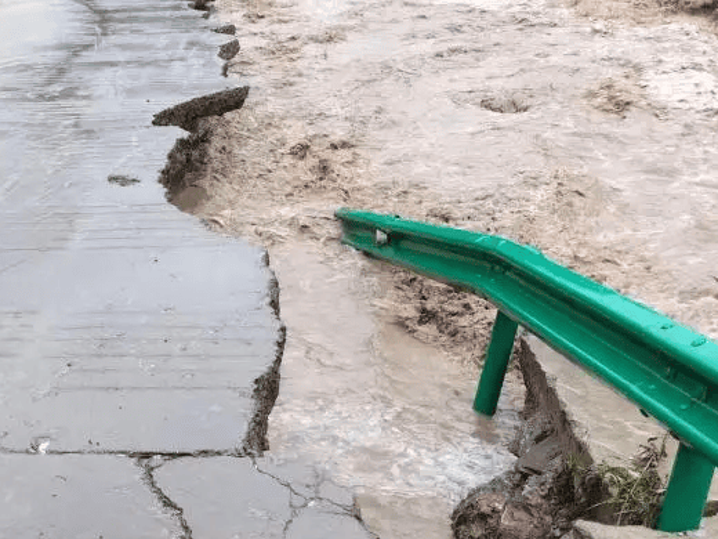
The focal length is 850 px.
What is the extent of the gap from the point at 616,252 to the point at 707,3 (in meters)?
7.17

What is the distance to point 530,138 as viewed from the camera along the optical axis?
7.36 meters

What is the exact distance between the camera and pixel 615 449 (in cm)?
303

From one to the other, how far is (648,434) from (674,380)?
0.66 m

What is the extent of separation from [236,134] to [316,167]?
105cm

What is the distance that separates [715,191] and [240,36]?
6.81 m

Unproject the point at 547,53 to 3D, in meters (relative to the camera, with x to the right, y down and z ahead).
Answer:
(2.04, -2.39, 9.97)

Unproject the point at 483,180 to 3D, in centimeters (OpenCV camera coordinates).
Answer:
(90, -66, 657)

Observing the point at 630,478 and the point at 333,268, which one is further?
the point at 333,268

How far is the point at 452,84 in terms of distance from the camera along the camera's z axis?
8966 mm

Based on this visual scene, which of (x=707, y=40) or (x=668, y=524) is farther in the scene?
(x=707, y=40)

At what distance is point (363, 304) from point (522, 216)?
5.26 feet

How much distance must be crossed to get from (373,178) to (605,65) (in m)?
3.75

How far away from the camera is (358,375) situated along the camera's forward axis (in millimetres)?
4173

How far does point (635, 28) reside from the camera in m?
10.9

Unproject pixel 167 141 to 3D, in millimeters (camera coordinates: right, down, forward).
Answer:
(-1475, -983, 6432)

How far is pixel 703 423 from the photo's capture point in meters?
2.38

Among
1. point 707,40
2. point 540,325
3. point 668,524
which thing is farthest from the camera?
point 707,40

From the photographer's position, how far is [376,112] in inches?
326

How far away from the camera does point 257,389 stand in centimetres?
337

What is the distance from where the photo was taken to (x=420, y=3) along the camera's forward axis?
13.1m

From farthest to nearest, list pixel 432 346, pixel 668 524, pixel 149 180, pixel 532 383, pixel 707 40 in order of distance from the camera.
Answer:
pixel 707 40 → pixel 149 180 → pixel 432 346 → pixel 532 383 → pixel 668 524

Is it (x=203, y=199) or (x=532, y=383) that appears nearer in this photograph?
(x=532, y=383)
